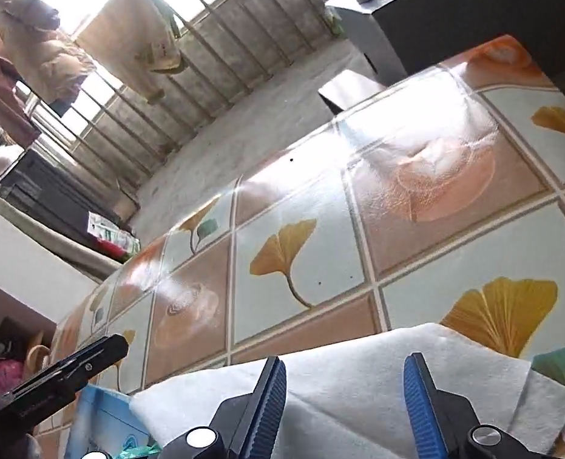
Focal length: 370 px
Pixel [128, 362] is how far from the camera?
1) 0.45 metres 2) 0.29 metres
2)
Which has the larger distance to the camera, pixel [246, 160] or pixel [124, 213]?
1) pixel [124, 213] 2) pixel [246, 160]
1)
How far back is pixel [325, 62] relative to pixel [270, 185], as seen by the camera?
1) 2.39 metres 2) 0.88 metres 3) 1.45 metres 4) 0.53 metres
3)
